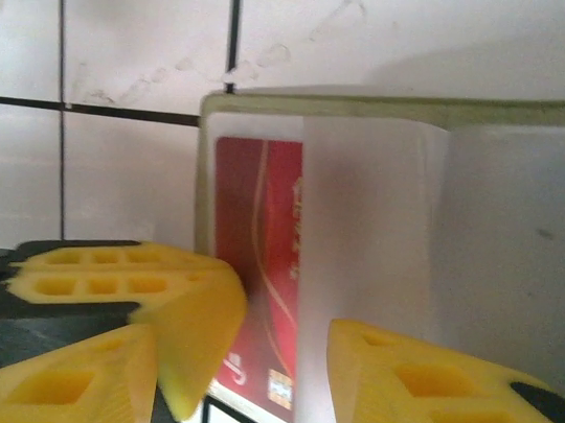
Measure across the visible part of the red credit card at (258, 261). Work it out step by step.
Actual size ≈ 8.5 cm
Edge pixels: (258, 140), (258, 405)
Size in pixels = 405 − 140 = 265 px
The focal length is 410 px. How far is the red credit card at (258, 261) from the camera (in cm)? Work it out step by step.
Distance = focal length × actual size / size in pixels = 410 × 8.5 / 265 = 13.2 cm
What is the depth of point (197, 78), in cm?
13.9
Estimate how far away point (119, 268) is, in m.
0.120
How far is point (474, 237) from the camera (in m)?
0.092
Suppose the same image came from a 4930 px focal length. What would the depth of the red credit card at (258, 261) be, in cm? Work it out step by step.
Distance = focal length × actual size / size in pixels = 4930 × 8.5 / 265 = 158.1 cm
